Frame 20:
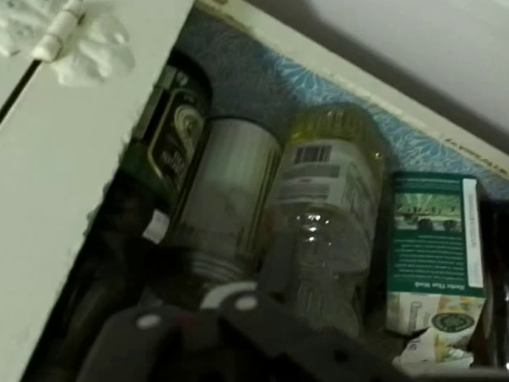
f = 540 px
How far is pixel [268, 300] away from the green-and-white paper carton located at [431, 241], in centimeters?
30.3

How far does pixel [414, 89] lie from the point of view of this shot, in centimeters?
48.8

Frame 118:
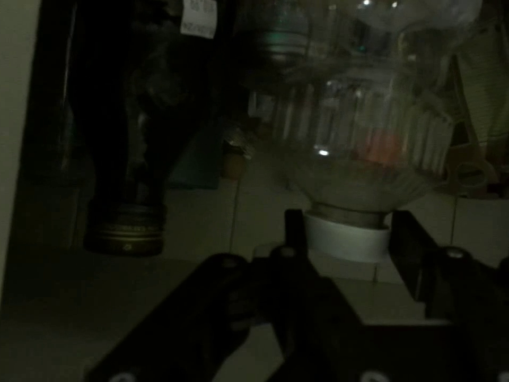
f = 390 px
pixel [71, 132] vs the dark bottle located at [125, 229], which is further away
pixel [71, 132]

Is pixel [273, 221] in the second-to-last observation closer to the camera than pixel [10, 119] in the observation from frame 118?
nope

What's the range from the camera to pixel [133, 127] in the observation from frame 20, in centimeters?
25.8

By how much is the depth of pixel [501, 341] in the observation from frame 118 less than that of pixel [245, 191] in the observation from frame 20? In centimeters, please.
32.4

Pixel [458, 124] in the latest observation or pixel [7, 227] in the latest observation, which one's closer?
pixel [7, 227] in the latest observation

